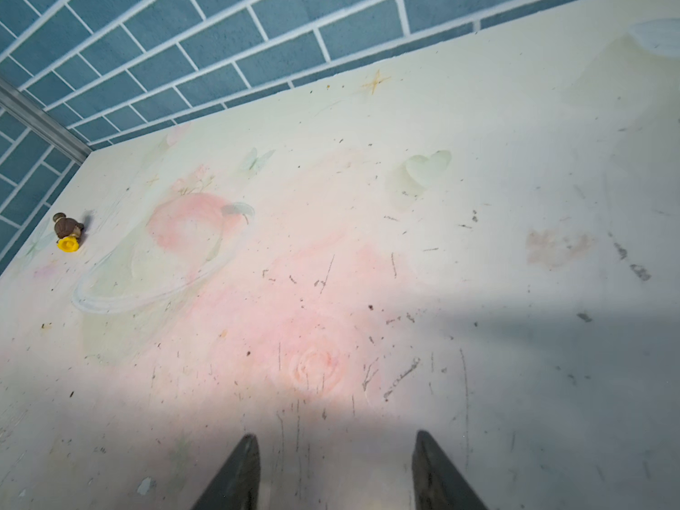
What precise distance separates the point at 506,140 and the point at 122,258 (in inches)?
16.33

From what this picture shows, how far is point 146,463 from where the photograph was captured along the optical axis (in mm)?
205

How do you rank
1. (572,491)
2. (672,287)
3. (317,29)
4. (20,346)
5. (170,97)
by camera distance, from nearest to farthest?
(572,491) < (672,287) < (317,29) < (20,346) < (170,97)

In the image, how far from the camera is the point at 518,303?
6.45 inches

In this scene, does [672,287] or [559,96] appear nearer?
[672,287]

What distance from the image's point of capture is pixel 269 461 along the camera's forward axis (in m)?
0.173

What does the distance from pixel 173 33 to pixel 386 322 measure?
43.1 centimetres

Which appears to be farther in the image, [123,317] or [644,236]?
[123,317]

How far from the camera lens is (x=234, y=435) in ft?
0.622

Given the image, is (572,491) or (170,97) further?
(170,97)

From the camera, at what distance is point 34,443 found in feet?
0.872

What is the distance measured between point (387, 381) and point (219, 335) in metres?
0.140

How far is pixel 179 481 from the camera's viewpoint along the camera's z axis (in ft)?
0.620

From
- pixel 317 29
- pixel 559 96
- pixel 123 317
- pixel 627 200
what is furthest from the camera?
pixel 317 29

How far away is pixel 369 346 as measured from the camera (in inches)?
7.26

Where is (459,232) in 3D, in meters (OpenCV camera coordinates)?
(0.076, -0.013, 0.199)

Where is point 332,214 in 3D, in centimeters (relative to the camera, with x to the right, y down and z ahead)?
(-0.6, -3.0, 25.4)

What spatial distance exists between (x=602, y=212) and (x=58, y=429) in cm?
44.1

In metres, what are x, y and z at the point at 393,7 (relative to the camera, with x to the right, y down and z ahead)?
(0.051, -0.220, 0.307)

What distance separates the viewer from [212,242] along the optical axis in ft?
0.998

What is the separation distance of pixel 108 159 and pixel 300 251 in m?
0.544

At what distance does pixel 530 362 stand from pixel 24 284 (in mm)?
656

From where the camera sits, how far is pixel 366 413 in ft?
0.542
